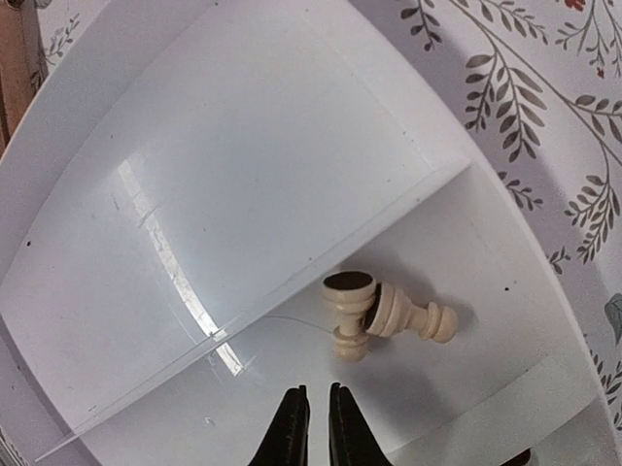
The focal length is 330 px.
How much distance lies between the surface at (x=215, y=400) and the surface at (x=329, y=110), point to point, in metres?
~0.116 metres
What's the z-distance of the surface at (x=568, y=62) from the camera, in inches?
~3.3 inches
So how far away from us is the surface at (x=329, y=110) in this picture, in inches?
~3.9 inches
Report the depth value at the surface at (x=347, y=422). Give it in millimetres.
~71 millimetres
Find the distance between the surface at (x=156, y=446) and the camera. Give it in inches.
~5.1 inches
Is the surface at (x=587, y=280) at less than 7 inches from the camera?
yes
